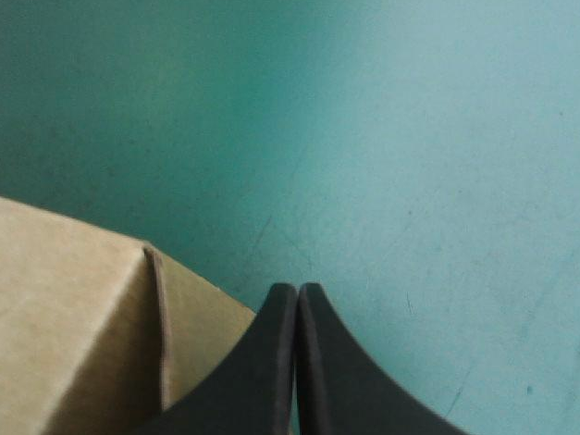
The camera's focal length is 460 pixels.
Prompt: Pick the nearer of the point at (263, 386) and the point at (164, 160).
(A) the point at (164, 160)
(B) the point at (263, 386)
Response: B

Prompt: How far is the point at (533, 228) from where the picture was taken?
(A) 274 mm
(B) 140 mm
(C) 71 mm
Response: A

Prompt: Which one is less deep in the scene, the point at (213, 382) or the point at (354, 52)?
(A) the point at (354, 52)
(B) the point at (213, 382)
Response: B

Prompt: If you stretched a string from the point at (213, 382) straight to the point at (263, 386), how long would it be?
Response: 8 mm

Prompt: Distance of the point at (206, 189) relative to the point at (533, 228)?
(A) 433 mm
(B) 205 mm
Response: B

